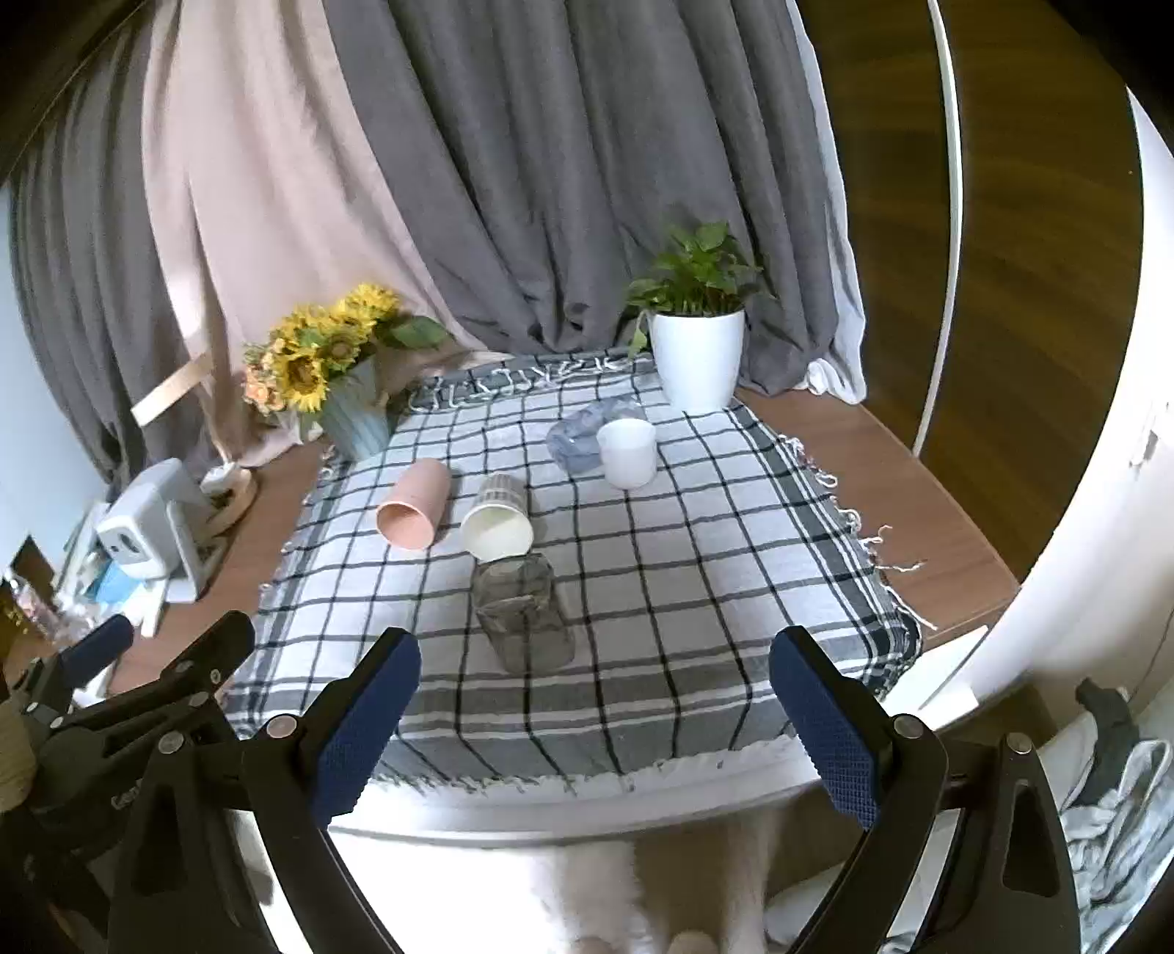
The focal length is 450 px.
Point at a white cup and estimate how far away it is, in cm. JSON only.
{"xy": [625, 439], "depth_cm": 51.4}
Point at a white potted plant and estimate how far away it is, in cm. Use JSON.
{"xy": [690, 299], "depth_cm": 57.8}
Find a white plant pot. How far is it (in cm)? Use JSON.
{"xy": [698, 352], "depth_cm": 58.0}
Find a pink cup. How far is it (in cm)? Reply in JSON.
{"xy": [409, 514], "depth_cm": 50.2}
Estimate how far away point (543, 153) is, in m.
0.546
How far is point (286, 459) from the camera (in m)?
0.771
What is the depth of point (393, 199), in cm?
58.7
